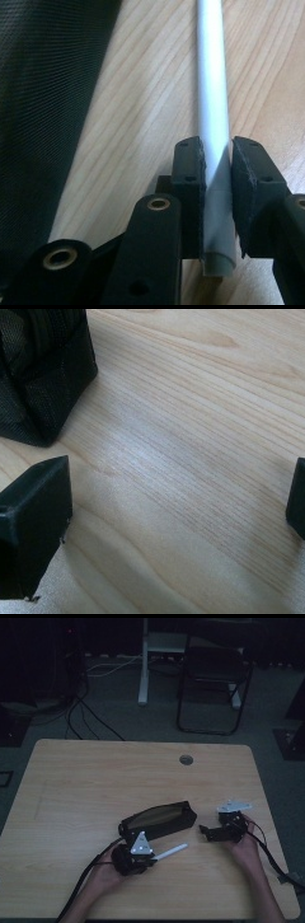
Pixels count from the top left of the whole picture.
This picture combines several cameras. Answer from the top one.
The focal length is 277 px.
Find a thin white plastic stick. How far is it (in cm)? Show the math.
Position in the image: (211, 96)
Endpoints: (202, 138), (230, 137)
Apparent size = sqrt((230 - 202)**2 + (138 - 137)**2) = 28 px
Physical size ~ 1.0 cm
Distance = focal length * physical size / apparent size = 277 * 1.0 / 28 = 9.9 cm
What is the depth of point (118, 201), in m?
0.11
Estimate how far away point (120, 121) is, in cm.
12.4
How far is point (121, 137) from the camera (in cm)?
12.0
